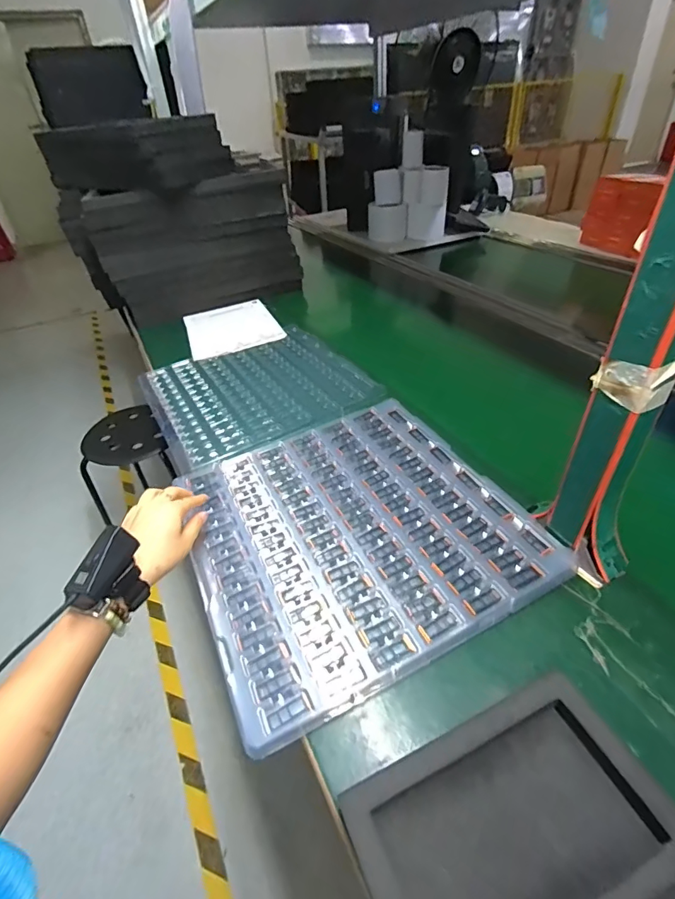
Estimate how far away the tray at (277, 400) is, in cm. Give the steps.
Edges: (169, 457), (378, 383)
Real size ~ 43.9 cm
Size in the image = sqrt((378 - 169)**2 + (457 - 383)**2) = 222 px
Focal length ~ 440 px
Distance from the camera = focal length * real size / size in the image = 440 * 43.9 / 222 = 87.0 cm
